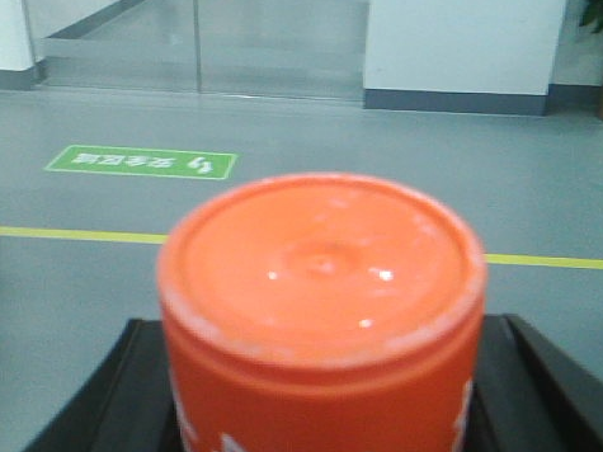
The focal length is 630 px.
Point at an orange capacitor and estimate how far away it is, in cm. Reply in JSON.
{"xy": [321, 272], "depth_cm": 8.6}
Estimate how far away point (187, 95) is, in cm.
354.5
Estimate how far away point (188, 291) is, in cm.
8.1
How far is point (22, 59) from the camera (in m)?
3.442
